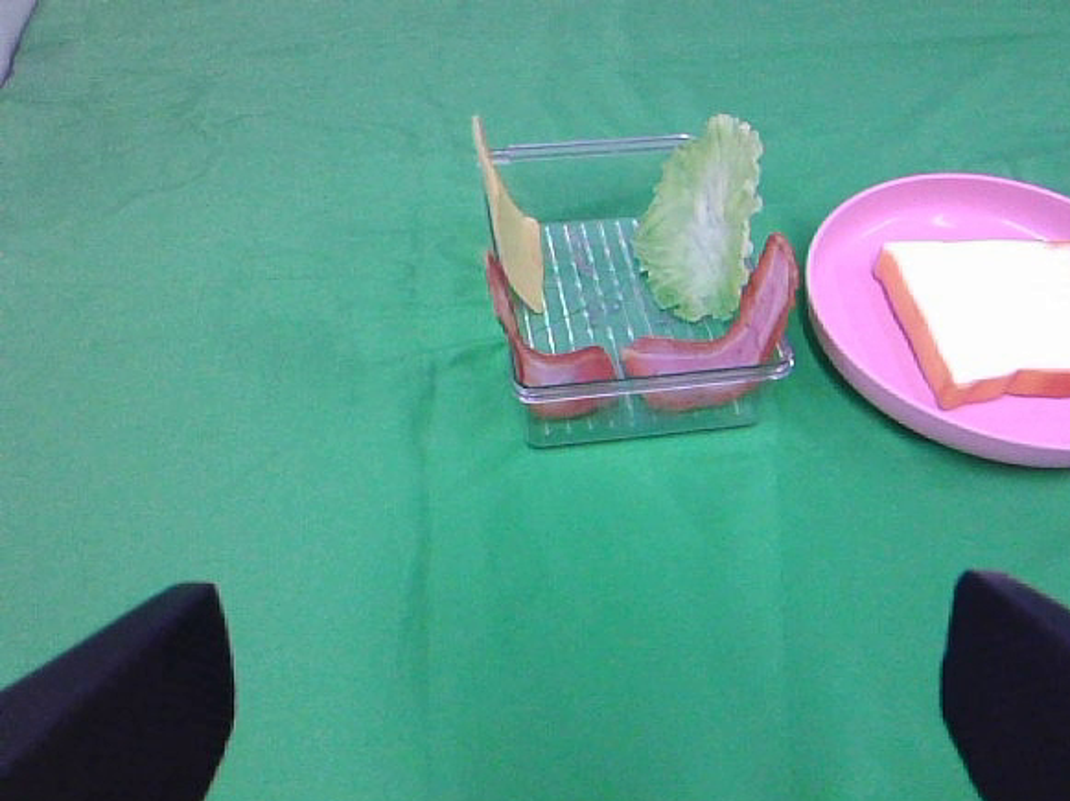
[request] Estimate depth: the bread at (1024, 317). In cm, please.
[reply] 48.4 centimetres.
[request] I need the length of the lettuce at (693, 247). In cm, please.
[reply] 10.7 centimetres end to end.
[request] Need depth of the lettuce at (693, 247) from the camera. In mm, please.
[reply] Approximately 497 millimetres.
